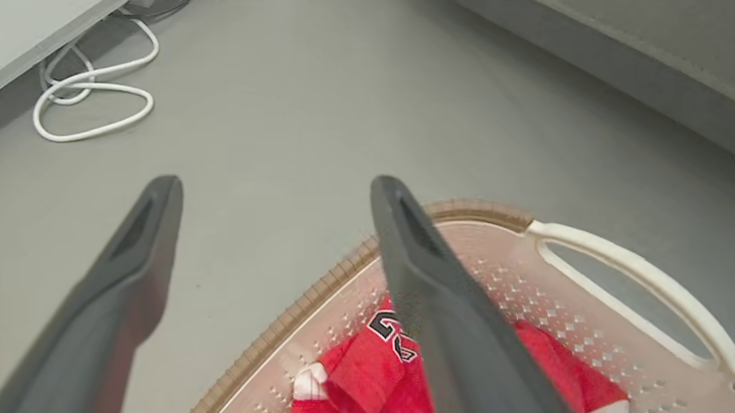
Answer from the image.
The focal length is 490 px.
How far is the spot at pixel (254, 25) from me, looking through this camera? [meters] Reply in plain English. The spot at pixel (254, 25) lies at roughly 0.590 m from the camera.
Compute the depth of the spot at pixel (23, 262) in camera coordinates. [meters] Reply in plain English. The spot at pixel (23, 262) has a depth from the camera of 0.455 m.
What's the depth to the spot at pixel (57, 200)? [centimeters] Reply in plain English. The range from the camera to the spot at pixel (57, 200) is 48.5 cm.
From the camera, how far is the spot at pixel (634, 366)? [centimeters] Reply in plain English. The spot at pixel (634, 366) has a depth from the camera of 30.2 cm.
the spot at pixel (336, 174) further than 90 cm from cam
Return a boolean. False
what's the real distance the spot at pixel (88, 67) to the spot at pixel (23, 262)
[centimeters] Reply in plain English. The spot at pixel (88, 67) and the spot at pixel (23, 262) are 26.0 cm apart.
